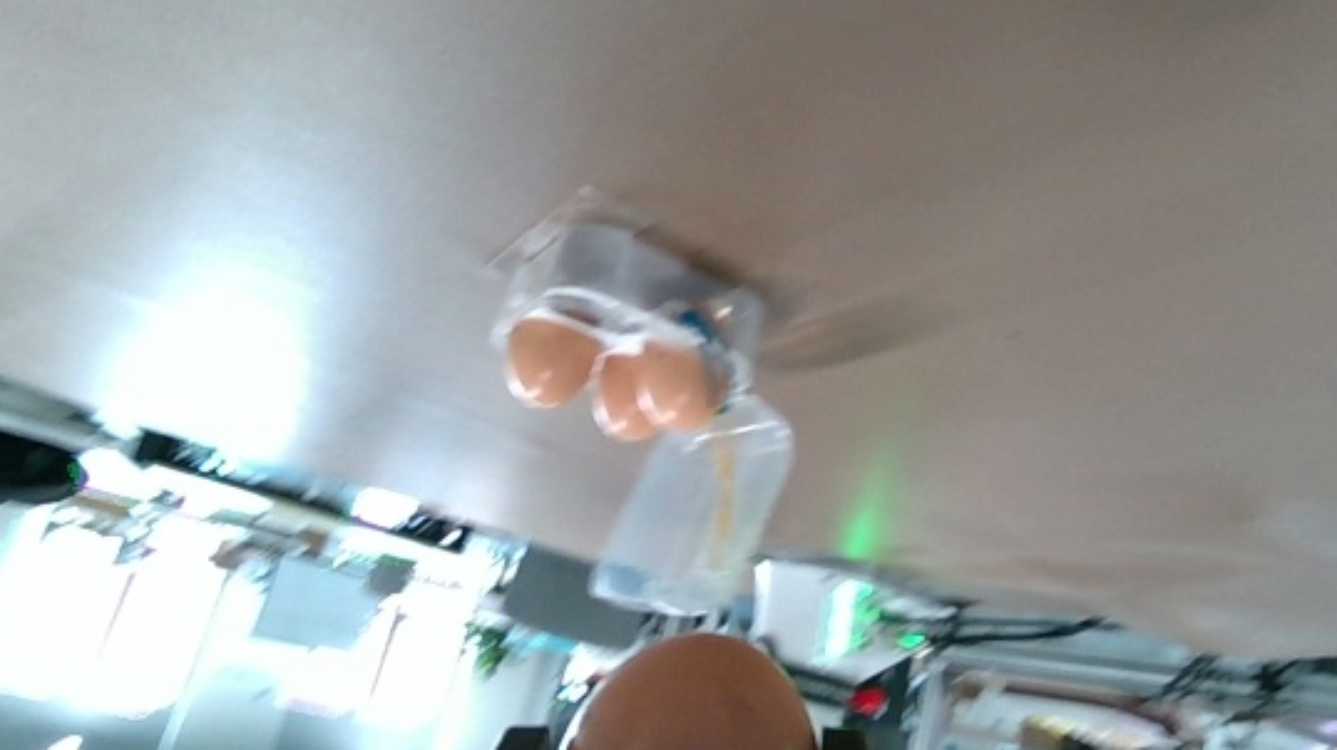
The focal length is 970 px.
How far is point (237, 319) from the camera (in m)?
0.683
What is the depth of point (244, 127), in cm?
38.3
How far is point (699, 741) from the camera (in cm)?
14.6
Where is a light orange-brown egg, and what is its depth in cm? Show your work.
Pixel: (615, 396)
Edge pixels: (609, 354), (629, 441)
Size in pixels = √((629 - 609)² + (441 - 354)²) = 89 px
Physical size ≈ 4.2 cm
Depth = focal length × physical size / size in pixels = 970 × 4.2 / 89 = 45.8 cm
